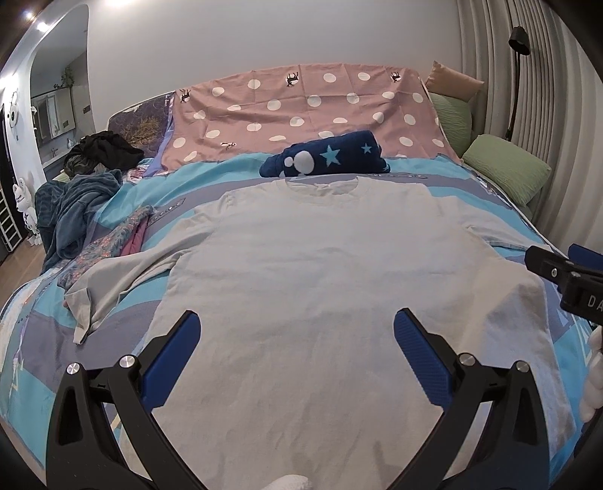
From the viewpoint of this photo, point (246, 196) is 0.421 m away.
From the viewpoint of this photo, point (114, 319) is 0.241 m away.
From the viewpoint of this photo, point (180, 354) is 0.081 m away.
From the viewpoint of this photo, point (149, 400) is 0.052 m away.
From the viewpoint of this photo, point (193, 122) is 0.976 m away.
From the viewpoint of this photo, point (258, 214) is 0.368 m away.
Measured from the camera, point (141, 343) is 0.191 m away.
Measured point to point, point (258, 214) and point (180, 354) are 0.303 m apart.
